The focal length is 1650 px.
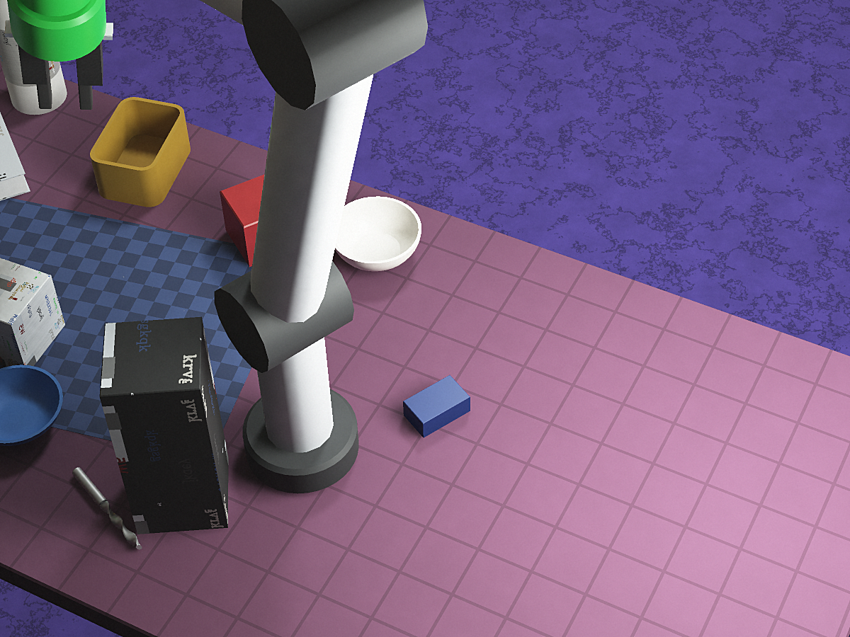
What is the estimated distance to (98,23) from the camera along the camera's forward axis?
55.53 inches

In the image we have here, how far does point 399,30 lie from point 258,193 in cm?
64.0

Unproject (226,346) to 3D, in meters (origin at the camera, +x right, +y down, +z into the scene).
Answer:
(-0.187, 0.026, 1.553)

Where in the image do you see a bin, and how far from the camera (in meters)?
(140, 151), 1.725 meters

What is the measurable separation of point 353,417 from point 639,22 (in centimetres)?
196.0

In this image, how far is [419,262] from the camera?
5.308ft

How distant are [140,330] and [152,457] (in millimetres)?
106

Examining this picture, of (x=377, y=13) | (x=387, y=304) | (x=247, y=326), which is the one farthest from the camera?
(x=387, y=304)

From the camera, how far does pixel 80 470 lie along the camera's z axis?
4.767 ft

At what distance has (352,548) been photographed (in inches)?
55.26

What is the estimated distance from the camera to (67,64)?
318.3 cm

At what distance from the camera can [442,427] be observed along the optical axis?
148.5 cm

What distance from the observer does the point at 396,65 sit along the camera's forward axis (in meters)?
3.162

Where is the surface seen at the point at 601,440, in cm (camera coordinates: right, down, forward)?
(15.8, 10.9, 147.3)

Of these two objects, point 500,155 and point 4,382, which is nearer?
point 4,382

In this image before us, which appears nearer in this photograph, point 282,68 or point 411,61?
point 282,68

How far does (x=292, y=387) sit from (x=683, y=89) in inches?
75.00

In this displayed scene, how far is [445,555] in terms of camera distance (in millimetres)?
1398

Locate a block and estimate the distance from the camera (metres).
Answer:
(436,405), 1.474 metres
